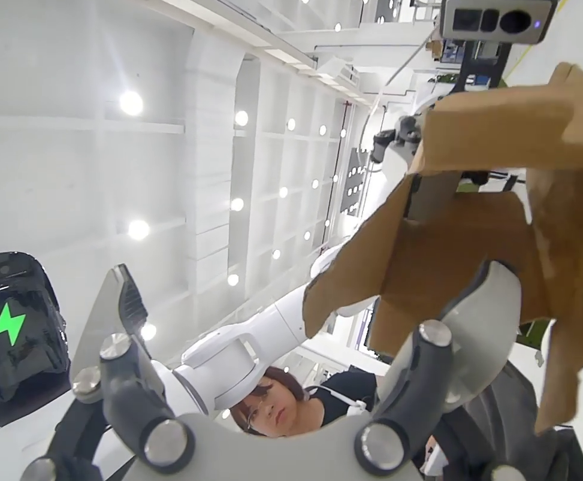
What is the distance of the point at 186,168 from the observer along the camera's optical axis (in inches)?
159.07

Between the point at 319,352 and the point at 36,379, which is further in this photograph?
the point at 319,352

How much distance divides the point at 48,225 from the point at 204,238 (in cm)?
189.5

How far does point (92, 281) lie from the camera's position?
3.516 meters

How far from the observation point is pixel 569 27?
182.0 centimetres

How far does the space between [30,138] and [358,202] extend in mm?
5797

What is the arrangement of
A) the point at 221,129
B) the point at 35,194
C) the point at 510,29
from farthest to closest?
the point at 221,129
the point at 35,194
the point at 510,29

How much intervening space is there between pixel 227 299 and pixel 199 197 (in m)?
1.957

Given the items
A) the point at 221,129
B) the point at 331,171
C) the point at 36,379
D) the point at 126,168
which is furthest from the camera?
the point at 331,171

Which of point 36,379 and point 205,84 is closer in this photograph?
point 36,379

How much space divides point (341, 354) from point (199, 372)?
17.007 ft

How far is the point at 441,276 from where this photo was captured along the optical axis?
146 mm

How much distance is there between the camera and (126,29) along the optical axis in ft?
10.457

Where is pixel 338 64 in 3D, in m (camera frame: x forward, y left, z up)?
(4.598, -0.721, 2.816)

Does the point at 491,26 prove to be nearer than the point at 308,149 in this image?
Yes

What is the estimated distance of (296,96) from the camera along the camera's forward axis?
5.267 m

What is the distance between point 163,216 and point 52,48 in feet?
7.196

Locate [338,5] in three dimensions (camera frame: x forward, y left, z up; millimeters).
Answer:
(5163, -846, 4301)

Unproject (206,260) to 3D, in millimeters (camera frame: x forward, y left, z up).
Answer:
(4469, 1387, -328)

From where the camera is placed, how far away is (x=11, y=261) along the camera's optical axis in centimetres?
40.3

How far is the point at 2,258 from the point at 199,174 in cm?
387.3

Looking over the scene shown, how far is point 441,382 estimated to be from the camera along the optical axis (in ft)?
0.220

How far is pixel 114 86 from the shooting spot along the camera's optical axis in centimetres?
326.4
